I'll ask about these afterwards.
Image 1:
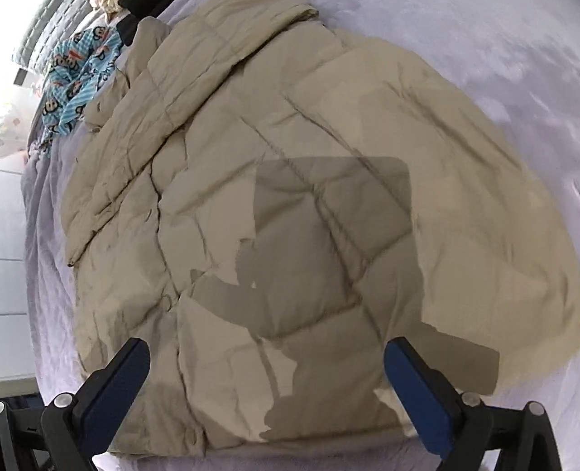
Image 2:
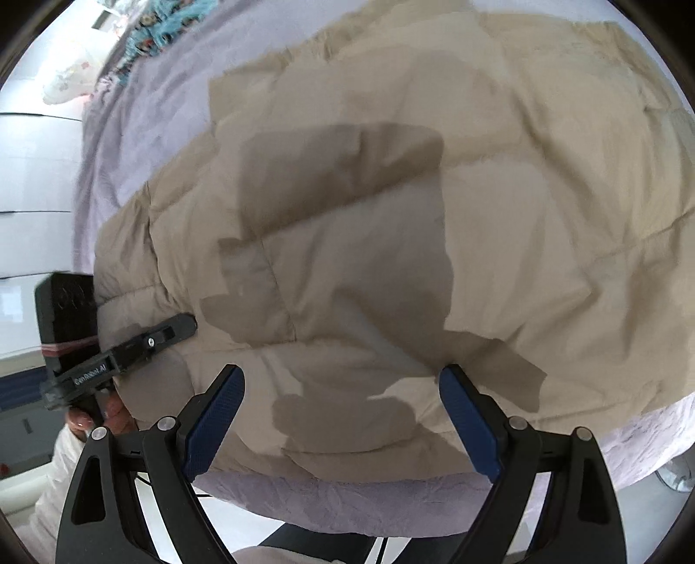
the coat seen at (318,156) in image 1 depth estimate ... 17.3 centimeters.
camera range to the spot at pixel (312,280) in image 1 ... 15.7 centimeters.
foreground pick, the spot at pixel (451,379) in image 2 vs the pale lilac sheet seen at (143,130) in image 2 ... The spot at pixel (451,379) in image 2.
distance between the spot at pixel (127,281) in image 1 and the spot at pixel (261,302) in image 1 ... 16.9 centimeters.
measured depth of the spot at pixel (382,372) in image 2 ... 12.9 centimeters.
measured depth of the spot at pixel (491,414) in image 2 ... 7.3 centimeters.
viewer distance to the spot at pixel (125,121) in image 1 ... 29.2 centimeters.
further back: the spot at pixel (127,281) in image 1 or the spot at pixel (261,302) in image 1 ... The spot at pixel (127,281) in image 1.
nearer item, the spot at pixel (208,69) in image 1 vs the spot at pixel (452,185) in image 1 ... The spot at pixel (452,185) in image 1.
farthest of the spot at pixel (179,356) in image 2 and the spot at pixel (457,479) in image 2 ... The spot at pixel (179,356) in image 2.
